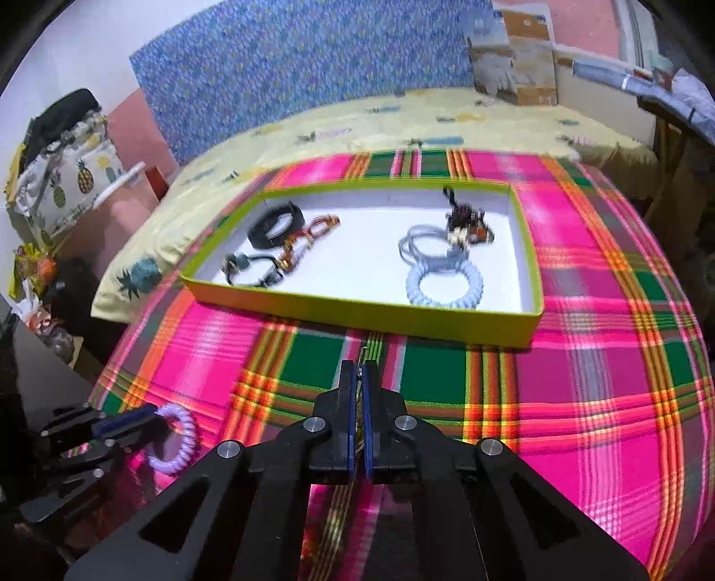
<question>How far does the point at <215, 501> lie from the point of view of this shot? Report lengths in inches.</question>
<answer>1.8</answer>
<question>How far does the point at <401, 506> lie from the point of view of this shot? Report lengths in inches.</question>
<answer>4.1</answer>
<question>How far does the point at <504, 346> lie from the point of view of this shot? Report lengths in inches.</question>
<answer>5.7</answer>
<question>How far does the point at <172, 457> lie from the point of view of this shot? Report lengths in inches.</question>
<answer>5.4</answer>
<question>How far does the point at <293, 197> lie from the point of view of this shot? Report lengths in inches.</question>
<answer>11.5</answer>
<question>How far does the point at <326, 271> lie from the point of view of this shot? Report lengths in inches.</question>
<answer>8.7</answer>
